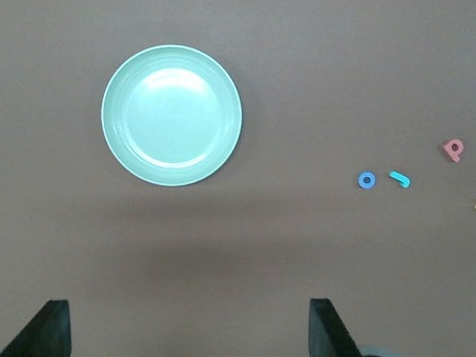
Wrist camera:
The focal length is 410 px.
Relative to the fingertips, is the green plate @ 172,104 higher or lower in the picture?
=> Higher.
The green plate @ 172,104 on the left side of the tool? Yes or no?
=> Yes.
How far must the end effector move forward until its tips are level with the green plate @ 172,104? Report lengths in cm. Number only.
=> 43.5
